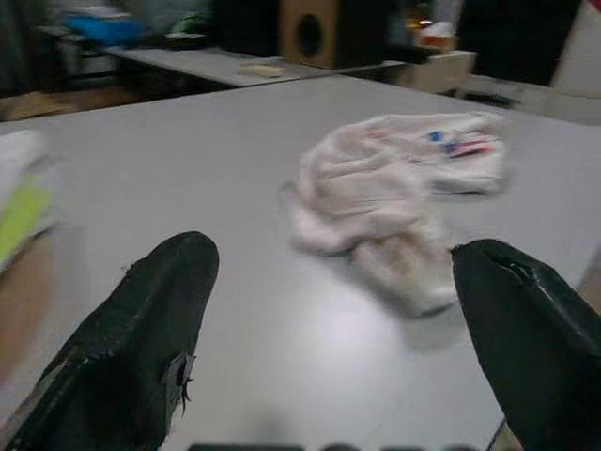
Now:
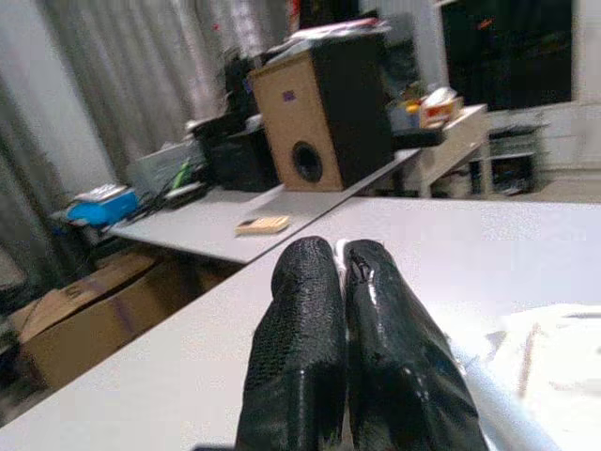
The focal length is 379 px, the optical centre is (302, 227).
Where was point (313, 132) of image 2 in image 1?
[324, 8]
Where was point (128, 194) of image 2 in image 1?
[129, 22]
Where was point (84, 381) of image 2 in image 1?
[92, 115]
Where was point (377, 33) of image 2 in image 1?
out of view
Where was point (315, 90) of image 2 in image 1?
out of view
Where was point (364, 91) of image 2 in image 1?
out of view
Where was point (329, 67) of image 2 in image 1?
out of view
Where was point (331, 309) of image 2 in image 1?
on the gripper
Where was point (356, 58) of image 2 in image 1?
out of view
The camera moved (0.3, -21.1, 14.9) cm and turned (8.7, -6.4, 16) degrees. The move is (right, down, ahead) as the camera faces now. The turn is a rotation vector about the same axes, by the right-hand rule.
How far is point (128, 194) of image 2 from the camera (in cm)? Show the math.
Same point in image 1: (129, 22)
Lens distortion: small
With the camera's turn undone = (129, 22) rotated by (-8.7, 6.4, -16) degrees = (149, 141)
Disparity in y = 141 − 194 = -53 px
Pixels from centre = 141 − 227 = -86 px
Depth = (focal length × move down − pixels from centre × move ahead) / disparity = (379 × (-21.1) − (-86) × 14.9) / (-53) = (-7996.9 − (-1281.4)) / (-53) = -6715.5 / (-53) = 126.7 cm
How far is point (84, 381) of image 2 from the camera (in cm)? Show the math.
Same point in image 1: (92, 115)
Lens distortion: small
With the camera's turn undone = (92, 115) rotated by (-8.7, 6.4, -16) degrees = (135, 230)
Disparity in y = 230 − 381 = -151 px
Pixels from centre = 230 − 227 = 3 px
Depth = (focal length × move down − pixels from centre × move ahead) / disparity = (379 × (-21.1) − 3 × 14.9) / (-151) = (-7996.9 − 44.7) / (-151) = -8041.6 / (-151) = 53.3 cm
